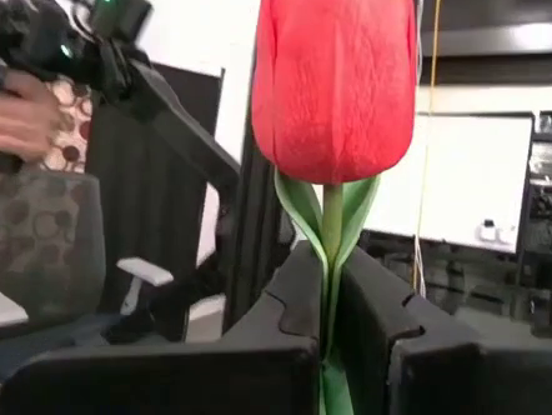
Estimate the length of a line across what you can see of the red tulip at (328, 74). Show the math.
Real size ≈ 3.4 cm
Edge pixels: (255, 74), (415, 74)
Size in the image = 415 - 255 = 160 px
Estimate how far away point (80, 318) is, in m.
1.71
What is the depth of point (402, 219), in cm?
314.0
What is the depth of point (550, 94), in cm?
281.7
